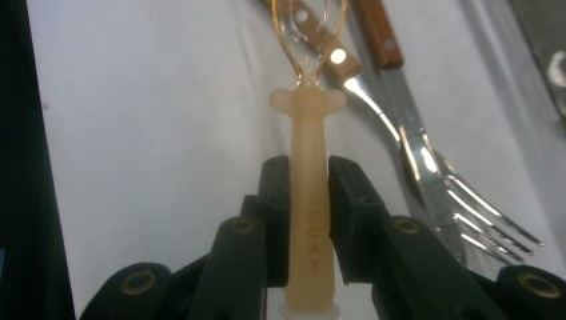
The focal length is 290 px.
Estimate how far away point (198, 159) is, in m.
0.137
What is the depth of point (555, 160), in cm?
14.1
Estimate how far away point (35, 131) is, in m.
0.148
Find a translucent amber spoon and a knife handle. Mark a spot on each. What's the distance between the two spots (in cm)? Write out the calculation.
Translucent amber spoon: pixel (307, 103), depth ≈ 8.7 cm
Knife handle: pixel (378, 35), depth ≈ 13.6 cm
Difference across the image ≈ 5.6 cm
Depth difference = 13.6 - 8.7 = 4.9 cm
Straight-line distance = √(difference across the image² + depth difference²) = √(5.6² + 4.9²) = 7.4 cm
